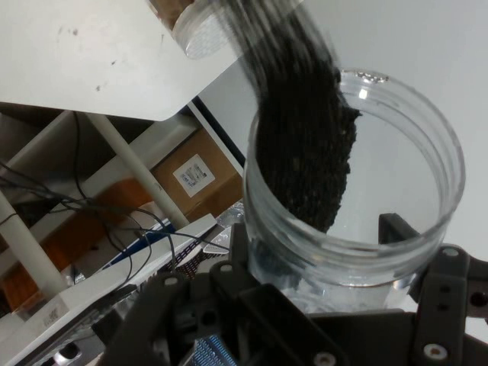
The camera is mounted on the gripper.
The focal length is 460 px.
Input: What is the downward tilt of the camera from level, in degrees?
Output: Approx. 6°
